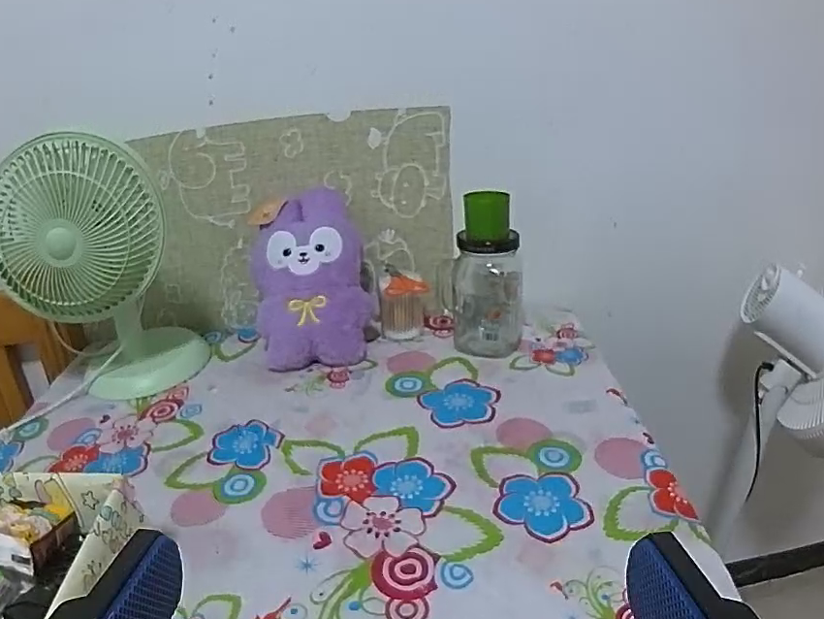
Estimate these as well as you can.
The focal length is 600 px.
Operator: If this image were projected onto a see-through screen, is the green desk fan on the right or left for viewers on the projector's side? Return JSON.
Robot: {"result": "left"}
Operator: Would light from a torch held at the purple plush rabbit have to travel right or left across the picture to reach the green lid? Return JSON.
Robot: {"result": "right"}
Operator: In the camera's image, would moving the purple plush rabbit straight to the left head it toward the green desk fan? Return JSON.
Robot: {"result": "yes"}
